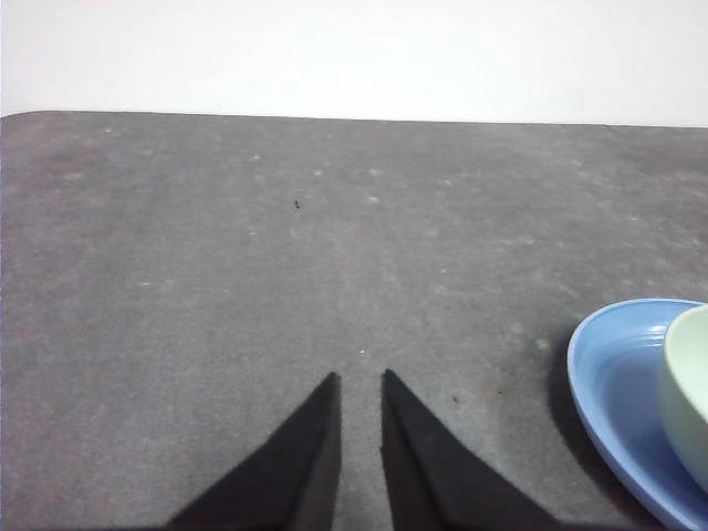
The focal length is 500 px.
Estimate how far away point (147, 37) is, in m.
0.630
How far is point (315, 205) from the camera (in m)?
0.481
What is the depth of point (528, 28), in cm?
70.2
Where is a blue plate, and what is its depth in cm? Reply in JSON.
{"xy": [615, 345], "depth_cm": 31.8}
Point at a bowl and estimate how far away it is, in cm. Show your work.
Location: (682, 342)
Opposite edges: (683, 313), (683, 464)
Apparent span = 464 − 313 = 151 px
Real span ≈ 7.6 cm
Depth = focal length × real span ÷ apparent span = 500 × 7.6 ÷ 151 = 25.2 cm
